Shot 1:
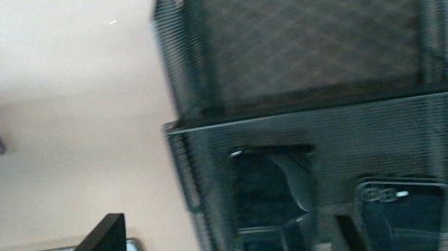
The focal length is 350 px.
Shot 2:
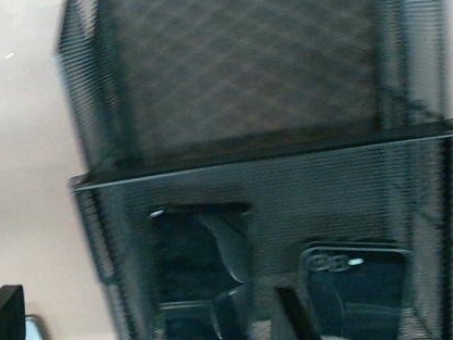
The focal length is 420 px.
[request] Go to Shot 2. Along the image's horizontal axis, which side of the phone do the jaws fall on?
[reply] left
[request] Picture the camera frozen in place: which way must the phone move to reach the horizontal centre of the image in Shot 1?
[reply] left
